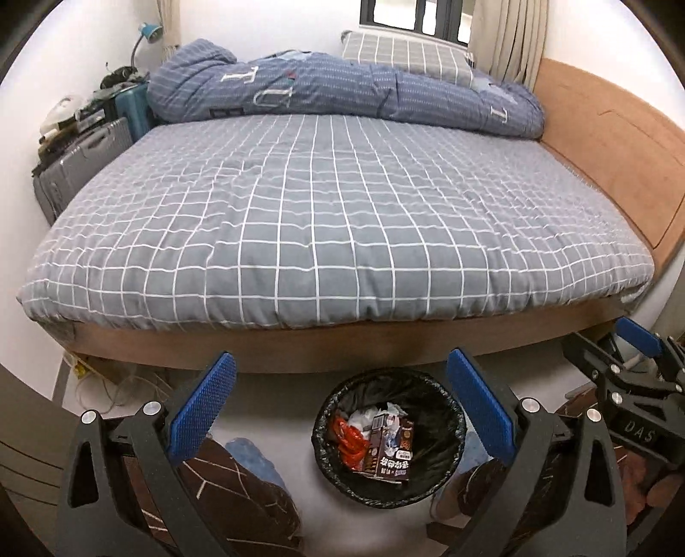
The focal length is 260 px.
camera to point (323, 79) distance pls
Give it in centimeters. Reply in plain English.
From the viewpoint of this photo, point (323, 79) is 74.6 centimeters away.
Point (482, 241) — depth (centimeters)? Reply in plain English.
In this image, the depth of point (482, 241) is roughly 35.6 centimeters.
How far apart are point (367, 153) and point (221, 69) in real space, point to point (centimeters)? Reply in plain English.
Straight-line distance, point (367, 153) to point (221, 69): 84.2 centimeters.
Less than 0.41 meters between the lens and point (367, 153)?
no
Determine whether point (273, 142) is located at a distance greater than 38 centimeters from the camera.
yes
